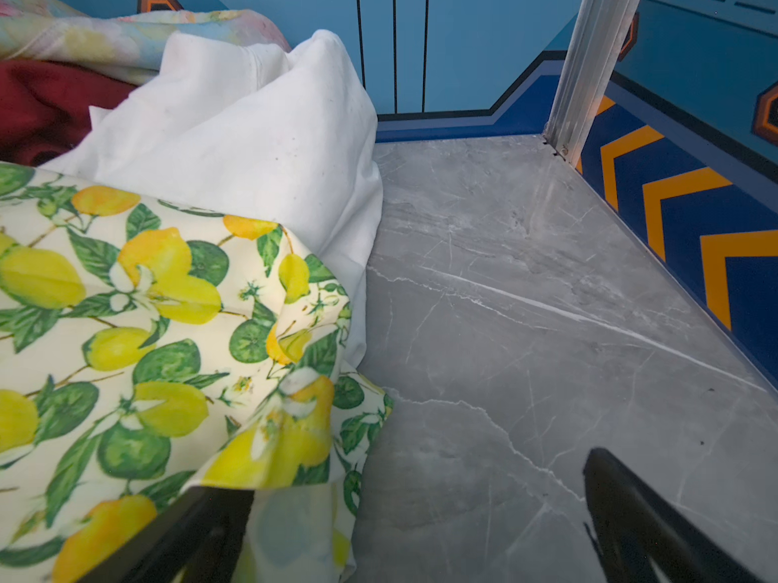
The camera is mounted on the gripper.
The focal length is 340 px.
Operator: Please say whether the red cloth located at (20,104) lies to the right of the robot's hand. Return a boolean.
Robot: false
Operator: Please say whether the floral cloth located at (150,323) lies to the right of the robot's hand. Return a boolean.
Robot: false
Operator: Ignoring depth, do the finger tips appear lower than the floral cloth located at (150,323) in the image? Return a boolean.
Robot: True.
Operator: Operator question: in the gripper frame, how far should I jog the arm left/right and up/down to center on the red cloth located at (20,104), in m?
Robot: The gripper should go 0.217m left and 0.082m up.
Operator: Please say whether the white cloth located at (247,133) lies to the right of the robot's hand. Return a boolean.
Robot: false
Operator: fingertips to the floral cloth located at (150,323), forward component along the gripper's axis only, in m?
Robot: The floral cloth located at (150,323) is 0.051m ahead.
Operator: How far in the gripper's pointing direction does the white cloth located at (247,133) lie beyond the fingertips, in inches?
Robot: 5.0in more.
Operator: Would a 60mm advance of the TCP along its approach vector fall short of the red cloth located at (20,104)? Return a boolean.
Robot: true
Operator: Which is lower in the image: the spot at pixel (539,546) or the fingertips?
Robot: The spot at pixel (539,546) is lower in the image.
